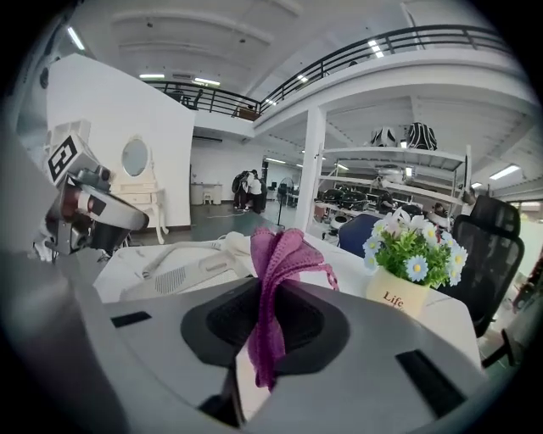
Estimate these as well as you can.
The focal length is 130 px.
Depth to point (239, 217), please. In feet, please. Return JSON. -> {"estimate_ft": 11.4}
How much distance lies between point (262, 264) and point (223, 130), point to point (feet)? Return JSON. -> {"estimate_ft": 14.0}
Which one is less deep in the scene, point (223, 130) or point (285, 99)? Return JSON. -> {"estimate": "point (285, 99)"}
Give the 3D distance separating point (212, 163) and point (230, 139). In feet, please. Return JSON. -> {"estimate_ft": 3.8}
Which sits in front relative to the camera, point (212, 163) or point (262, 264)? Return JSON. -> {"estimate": "point (262, 264)"}
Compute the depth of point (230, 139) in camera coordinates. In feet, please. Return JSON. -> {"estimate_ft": 14.3}
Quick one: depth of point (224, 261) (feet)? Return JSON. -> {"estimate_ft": 1.0}
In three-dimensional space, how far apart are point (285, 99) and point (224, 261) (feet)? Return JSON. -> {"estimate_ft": 10.6}
